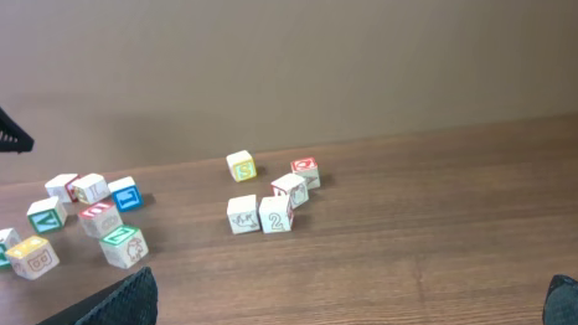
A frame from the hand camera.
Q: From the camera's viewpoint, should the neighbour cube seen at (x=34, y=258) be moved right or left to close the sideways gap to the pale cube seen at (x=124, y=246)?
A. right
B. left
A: A
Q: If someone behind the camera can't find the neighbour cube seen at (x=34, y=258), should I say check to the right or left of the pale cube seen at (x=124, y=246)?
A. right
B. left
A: B
